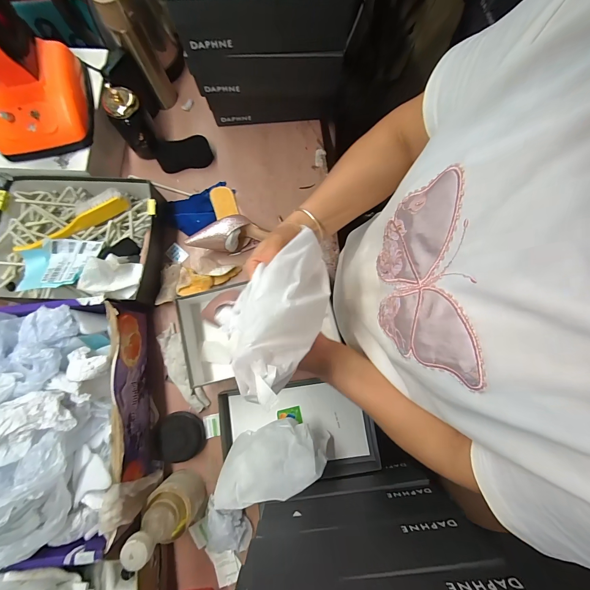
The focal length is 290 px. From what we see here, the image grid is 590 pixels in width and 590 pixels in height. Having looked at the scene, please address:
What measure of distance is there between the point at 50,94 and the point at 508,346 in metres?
0.802

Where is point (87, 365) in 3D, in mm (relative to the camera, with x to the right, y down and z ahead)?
(-334, 114, 472)

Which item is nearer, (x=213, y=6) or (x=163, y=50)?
(x=213, y=6)

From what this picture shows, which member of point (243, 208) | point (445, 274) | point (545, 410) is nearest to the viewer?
point (545, 410)

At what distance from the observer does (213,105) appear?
65.5 centimetres

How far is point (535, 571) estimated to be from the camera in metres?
0.303

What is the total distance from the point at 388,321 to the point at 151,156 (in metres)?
0.685

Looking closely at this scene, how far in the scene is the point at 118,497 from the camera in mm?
461

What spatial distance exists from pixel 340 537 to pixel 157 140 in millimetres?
822

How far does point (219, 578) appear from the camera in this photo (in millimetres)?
560

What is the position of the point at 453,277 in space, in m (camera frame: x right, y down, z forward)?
(0.136, -0.015, 0.251)

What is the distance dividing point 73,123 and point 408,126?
0.602 metres

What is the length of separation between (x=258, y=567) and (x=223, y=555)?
0.295 meters

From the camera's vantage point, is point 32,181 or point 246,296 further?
point 32,181

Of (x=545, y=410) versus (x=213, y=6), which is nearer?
(x=545, y=410)

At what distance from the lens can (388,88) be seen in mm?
846

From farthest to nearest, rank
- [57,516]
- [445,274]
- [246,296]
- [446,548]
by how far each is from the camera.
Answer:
1. [57,516]
2. [446,548]
3. [246,296]
4. [445,274]

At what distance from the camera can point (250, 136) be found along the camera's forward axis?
2.404 feet

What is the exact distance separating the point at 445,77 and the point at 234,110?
0.533m

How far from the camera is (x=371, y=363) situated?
0.386m

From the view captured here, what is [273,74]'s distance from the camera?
57.7cm

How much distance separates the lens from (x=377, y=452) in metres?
0.590

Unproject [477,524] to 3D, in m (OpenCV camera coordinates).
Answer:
(0.240, 0.302, 0.385)
